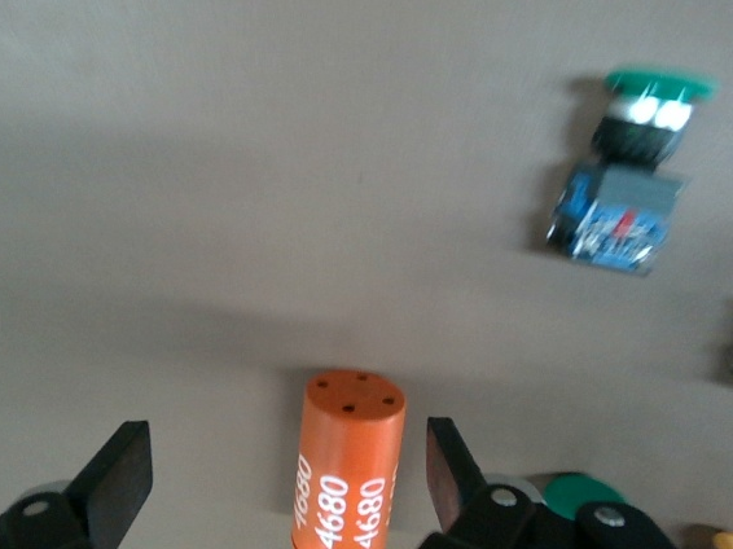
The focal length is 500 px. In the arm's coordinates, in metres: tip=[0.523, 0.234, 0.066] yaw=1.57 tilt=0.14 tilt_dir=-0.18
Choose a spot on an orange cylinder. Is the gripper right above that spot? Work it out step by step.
Orange cylinder: pixel (354, 409)
Where the gripper would land: (304, 340)
Error right in the image ≈ 0.022 m
Error up in the image ≈ -0.018 m
Image right, in the arm's axes = (cos(yaw), sin(yaw)) = (cos(1.57), sin(1.57)) = (0.001, 1.000)
Image up, in the arm's axes = (-sin(yaw), cos(yaw)) = (-1.000, 0.001)
Move = error right × image right + error up × image up = 0.022 × (0.001, 1.000) + (-0.018) × (-1.000, 0.001) = (0.018, 0.022) m
Goal = tip + move = (0.523, 0.234) + (0.018, 0.022) = (0.541, 0.256) m
Distance to move = √(0.018² + 0.022²) = 0.028 m
Lined up (within 0.02 m)? 0.028 ≥ 0.02, so no
